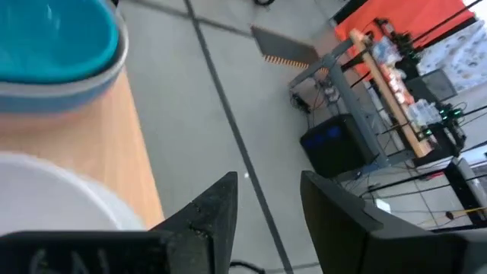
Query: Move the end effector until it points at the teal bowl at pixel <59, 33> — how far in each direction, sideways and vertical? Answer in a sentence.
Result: Relative to where the gripper currently aims, the teal bowl at pixel <59, 33> lies 0.185 m to the left and 0.068 m up.
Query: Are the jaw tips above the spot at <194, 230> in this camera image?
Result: Yes.
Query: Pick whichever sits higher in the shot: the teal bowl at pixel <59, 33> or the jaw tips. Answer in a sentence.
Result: In the shot, the teal bowl at pixel <59, 33> appears higher than the jaw tips.
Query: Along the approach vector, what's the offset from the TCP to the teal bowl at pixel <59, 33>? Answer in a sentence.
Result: Counting only the direction the gripper points, the teal bowl at pixel <59, 33> is ahead of the jaw tips by 0.154 m.
